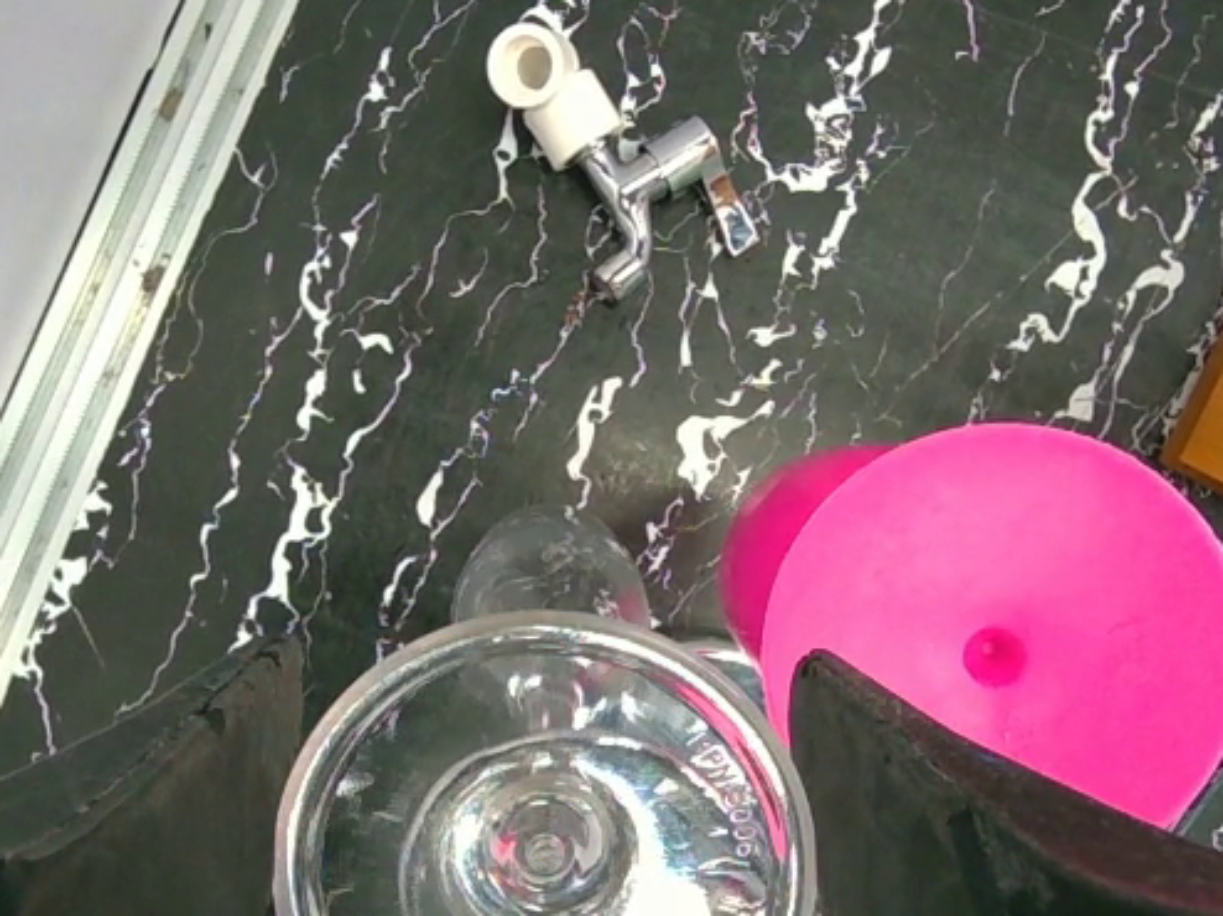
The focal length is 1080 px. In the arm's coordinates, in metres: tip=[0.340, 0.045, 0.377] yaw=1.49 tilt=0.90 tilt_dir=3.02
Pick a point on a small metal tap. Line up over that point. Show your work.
Small metal tap: at (677, 164)
Where the gripper would land: (542, 667)
Offset right in the picture ≈ 0.075 m
Offset up in the picture ≈ 0.196 m
Picture right, in the arm's axes = (cos(yaw), sin(yaw)) = (cos(1.49), sin(1.49)) = (0.081, 0.997)
Picture up, in the arm's axes = (-sin(yaw), cos(yaw)) = (-0.997, 0.081)
Move = offset right × picture right + offset up × picture up = 0.075 × (0.081, 0.997) + 0.196 × (-0.997, 0.081) = (-0.189, 0.091) m
New position = tip + move = (0.340, 0.045) + (-0.189, 0.091) = (0.151, 0.136) m
Distance to move = √((-0.189)² + 0.091²) = 0.210 m
Lined up already (within 0.02 m)? 0.210 ≥ 0.02, so no
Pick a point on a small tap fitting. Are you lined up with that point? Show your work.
Small tap fitting: at (538, 77)
Where the gripper would land: (542, 667)
Offset right in the picture ≈ 0.012 m
Offset up in the picture ≈ 0.228 m
Picture right, in the arm's axes = (cos(yaw), sin(yaw)) = (cos(1.49), sin(1.49)) = (0.081, 0.997)
Picture up, in the arm's axes = (-sin(yaw), cos(yaw)) = (-0.997, 0.081)
Move = offset right × picture right + offset up × picture up = 0.012 × (0.081, 0.997) + 0.228 × (-0.997, 0.081) = (-0.226, 0.030) m
New position = tip + move = (0.340, 0.045) + (-0.226, 0.030) = (0.114, 0.075) m
Distance to move = √((-0.226)² + 0.030²) = 0.228 m
Lined up (within 0.02 m)? 0.228 ≥ 0.02, so no
